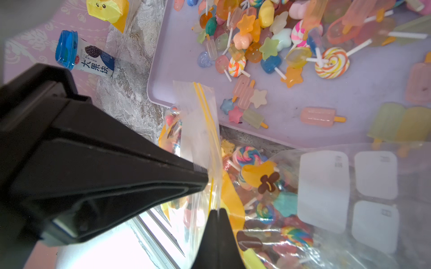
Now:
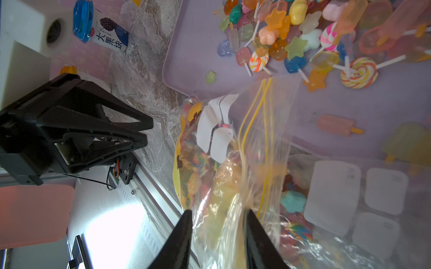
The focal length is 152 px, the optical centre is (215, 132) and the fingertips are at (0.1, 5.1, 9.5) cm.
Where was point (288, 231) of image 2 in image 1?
[285, 237]
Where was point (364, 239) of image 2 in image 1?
[365, 233]
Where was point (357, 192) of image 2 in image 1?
[347, 181]
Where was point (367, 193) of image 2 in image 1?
[357, 180]
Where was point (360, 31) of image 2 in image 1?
[326, 25]
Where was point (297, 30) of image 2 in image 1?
[268, 32]
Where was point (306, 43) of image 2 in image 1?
[279, 42]
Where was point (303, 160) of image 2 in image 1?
[290, 155]
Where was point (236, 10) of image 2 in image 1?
[211, 22]
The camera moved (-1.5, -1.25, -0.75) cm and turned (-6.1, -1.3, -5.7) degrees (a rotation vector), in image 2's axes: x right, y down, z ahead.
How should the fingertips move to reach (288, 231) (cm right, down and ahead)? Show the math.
In image 1: (285, 237)
Lens distortion: small, but non-square pixels can throw off triangulation
Depth ≈ 15.4 cm
Right of the camera ≈ 7.4 cm
Down from the camera ≈ 9.5 cm
Offset = (right, down, depth) - fingertips = (7.4, 9.5, 15.4) - (0.1, 5.1, 9.5) = (7.3, 4.4, 5.9) cm
Between the fingers? no
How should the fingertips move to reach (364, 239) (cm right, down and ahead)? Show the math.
In image 1: (365, 233)
Lens distortion: small, but non-square pixels can throw off triangulation
Depth ≈ 10.8 cm
Right of the camera ≈ 10.7 cm
Down from the camera ≈ 7.2 cm
Offset = (right, down, depth) - fingertips = (10.7, 7.2, 10.8) - (0.1, 5.1, 9.5) = (10.6, 2.1, 1.3) cm
Between the fingers? no
